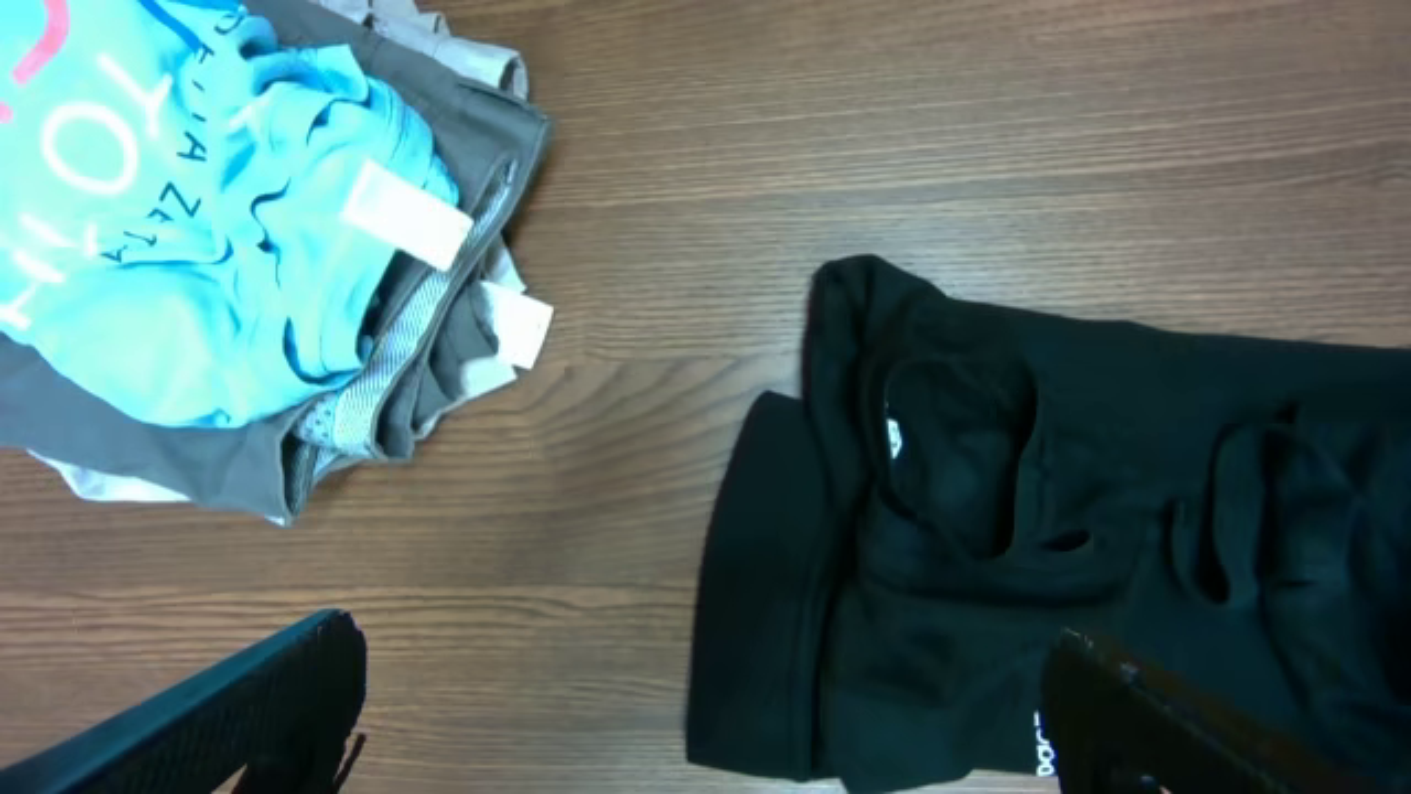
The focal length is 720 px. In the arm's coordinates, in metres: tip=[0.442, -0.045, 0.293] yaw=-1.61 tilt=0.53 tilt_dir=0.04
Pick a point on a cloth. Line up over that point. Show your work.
Cloth: pixel (1030, 475)
Where the gripper would land: (731, 503)
Error right in the picture ≈ 0.146 m
Error up in the picture ≈ 0.016 m
Picture right, in the arm's axes = (cos(yaw), sin(yaw)) = (cos(-1.61), sin(-1.61)) = (-0.039, -0.999)
Picture up, in the arm's axes = (-sin(yaw), cos(yaw)) = (0.999, -0.039)
Move = error right * picture right + error up * picture up = 0.146 * (-0.039, -0.999) + 0.016 * (0.999, -0.039) = (0.010, -0.146) m
Target = tip + move = (0.442, -0.045) + (0.010, -0.146) = (0.452, -0.191) m
Distance to move = sqrt(0.010^2 + (-0.146)^2) = 0.146 m
Lined up to begin with (within 0.02 m)? 0.146 >= 0.02, so no
